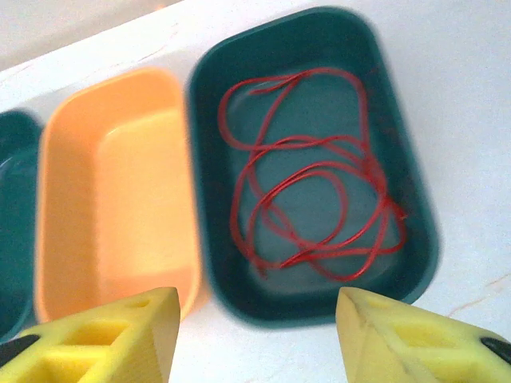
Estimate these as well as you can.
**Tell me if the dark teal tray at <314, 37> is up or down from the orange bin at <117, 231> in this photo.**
Up.

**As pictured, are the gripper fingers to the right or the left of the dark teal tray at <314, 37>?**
Left.

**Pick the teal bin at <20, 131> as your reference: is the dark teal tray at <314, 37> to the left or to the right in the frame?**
Right.

